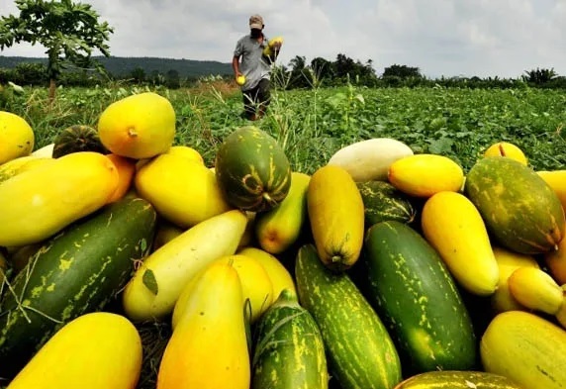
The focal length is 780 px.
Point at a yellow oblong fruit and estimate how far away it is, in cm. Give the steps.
Position in the image: (180, 265)
Edges: (125, 312), (243, 212)
Apparent span = √((243 - 125)² + (312 - 212)²) = 155 px
Physical span ≈ 28.7 cm
Distance from the camera = focal length × physical span / apparent span = 780 × 28.7 / 155 = 144.4 cm
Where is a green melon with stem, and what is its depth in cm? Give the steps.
Position in the image: (252, 169)
Edges: (236, 129), (267, 209)
Apparent span = √((267 - 236)² + (209 - 129)²) = 86 px
Physical span ≈ 16.9 cm
Distance from the camera = focal length × physical span / apparent span = 780 × 16.9 / 86 = 153.3 cm
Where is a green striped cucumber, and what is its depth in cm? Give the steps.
Position in the image: (417, 300)
Edges: (375, 225), (454, 369)
Apparent span = √((454 - 375)² + (369 - 225)²) = 164 px
Physical span ≈ 30.1 cm
Distance from the camera = focal length × physical span / apparent span = 780 × 30.1 / 164 = 143.2 cm
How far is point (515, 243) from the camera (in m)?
1.510
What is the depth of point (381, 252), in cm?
149.3
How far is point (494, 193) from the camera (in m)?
1.554
